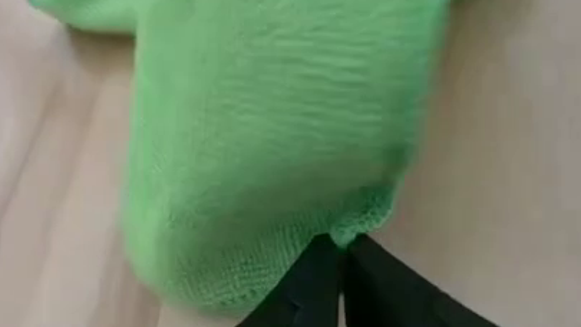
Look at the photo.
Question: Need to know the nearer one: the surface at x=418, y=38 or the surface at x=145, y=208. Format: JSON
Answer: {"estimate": "surface at x=418, y=38"}

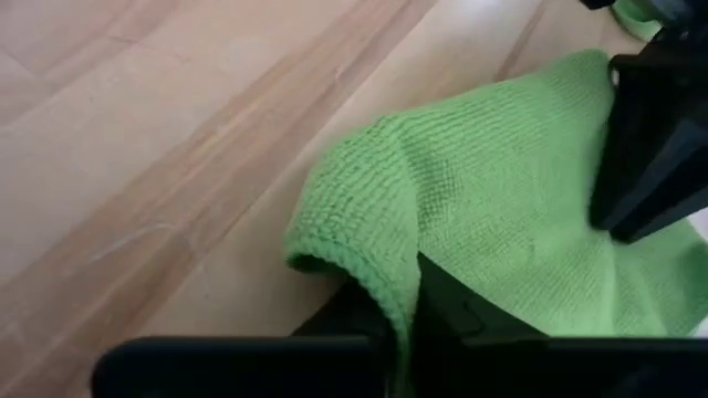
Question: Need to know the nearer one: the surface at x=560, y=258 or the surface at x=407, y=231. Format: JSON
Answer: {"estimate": "surface at x=407, y=231"}

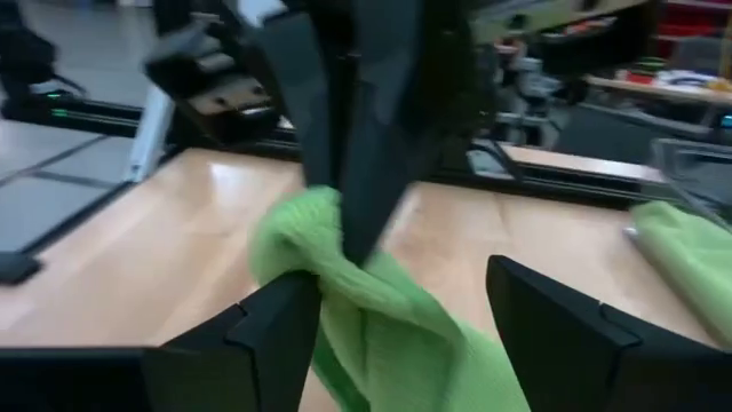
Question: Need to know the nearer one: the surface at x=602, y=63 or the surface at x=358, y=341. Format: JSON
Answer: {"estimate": "surface at x=358, y=341"}

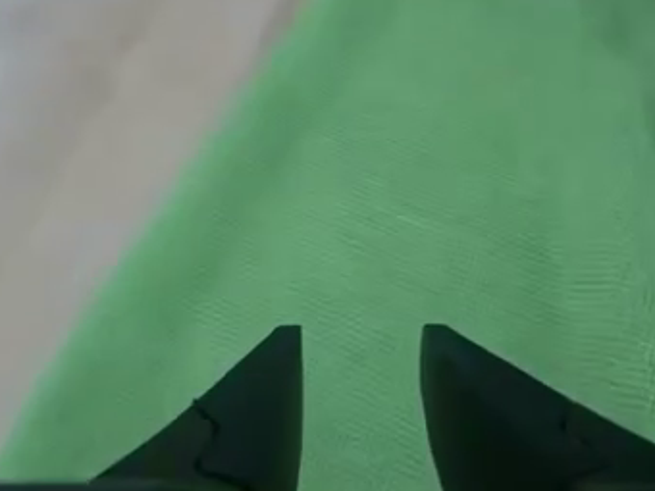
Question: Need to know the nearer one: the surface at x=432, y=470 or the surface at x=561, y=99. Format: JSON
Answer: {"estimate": "surface at x=432, y=470"}

